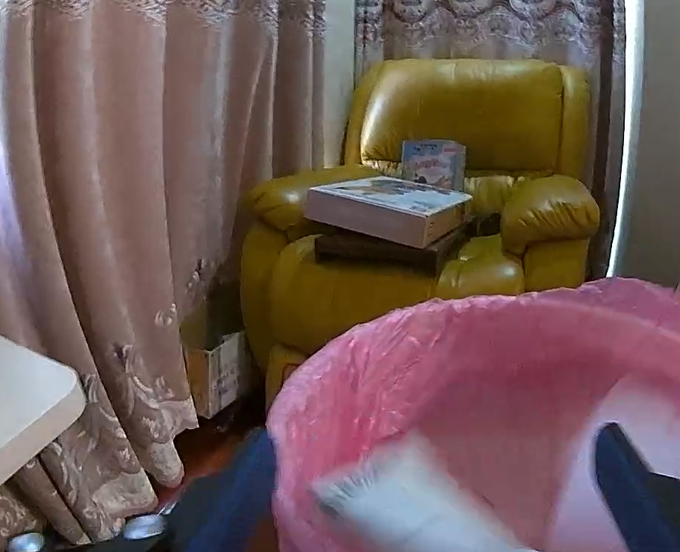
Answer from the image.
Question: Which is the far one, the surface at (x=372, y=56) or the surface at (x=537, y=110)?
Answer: The surface at (x=372, y=56).

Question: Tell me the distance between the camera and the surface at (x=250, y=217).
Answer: About 129.9 centimetres.

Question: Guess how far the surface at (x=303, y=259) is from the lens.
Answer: About 107.6 centimetres.

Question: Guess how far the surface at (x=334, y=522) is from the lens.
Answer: About 12.7 centimetres.

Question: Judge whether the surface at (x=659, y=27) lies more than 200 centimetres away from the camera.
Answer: Nope.

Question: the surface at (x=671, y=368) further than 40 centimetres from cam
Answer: Nope.

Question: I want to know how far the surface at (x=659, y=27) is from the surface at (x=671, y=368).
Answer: About 152.1 centimetres.

